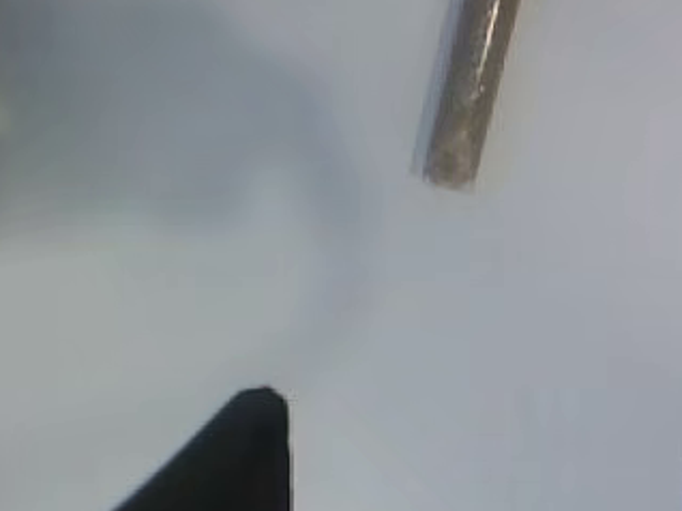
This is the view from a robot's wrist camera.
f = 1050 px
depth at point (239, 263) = 30 centimetres
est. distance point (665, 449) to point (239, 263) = 13 centimetres
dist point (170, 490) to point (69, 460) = 23 centimetres
